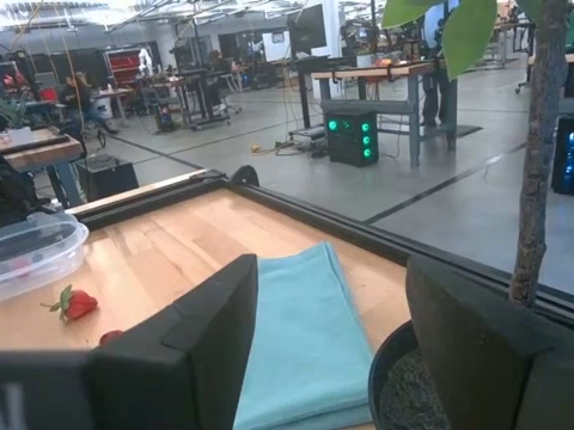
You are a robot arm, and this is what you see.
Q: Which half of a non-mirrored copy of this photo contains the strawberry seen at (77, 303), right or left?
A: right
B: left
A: B
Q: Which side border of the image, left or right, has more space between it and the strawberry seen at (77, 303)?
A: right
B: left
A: A
